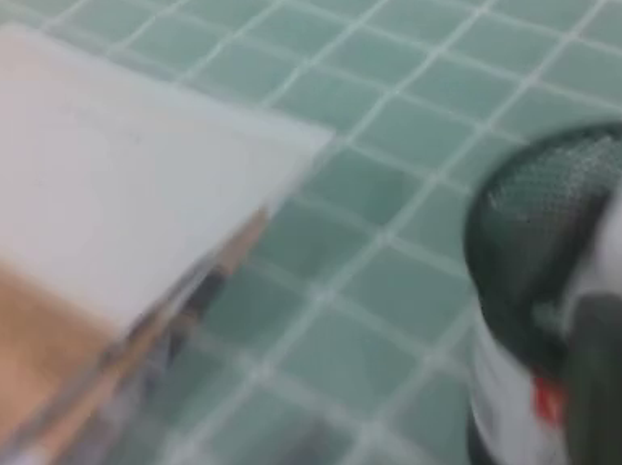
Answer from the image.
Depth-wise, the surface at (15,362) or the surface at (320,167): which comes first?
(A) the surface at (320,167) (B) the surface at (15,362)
B
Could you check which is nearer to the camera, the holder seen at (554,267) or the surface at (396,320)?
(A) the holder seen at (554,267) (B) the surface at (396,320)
A
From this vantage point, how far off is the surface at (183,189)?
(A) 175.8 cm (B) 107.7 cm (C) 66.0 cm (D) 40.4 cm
D
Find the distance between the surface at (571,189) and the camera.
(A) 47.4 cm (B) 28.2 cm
B
